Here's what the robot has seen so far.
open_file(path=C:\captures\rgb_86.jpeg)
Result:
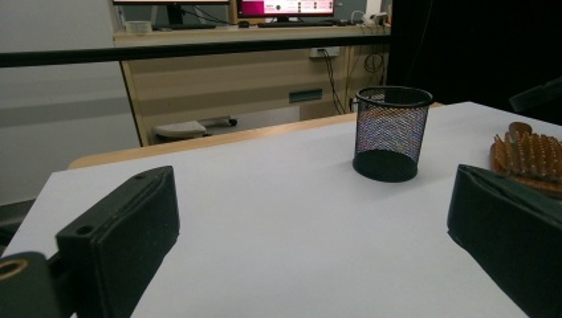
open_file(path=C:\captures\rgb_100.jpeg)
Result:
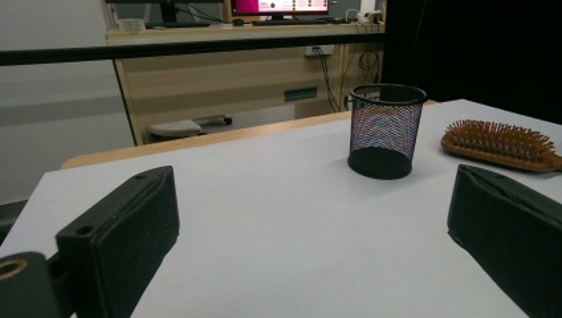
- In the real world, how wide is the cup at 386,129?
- 7.6 centimeters
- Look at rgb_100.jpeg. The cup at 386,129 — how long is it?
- 12.6 centimeters
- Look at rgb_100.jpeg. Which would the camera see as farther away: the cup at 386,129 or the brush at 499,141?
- The brush
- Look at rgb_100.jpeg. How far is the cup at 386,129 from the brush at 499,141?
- 18.3 centimeters
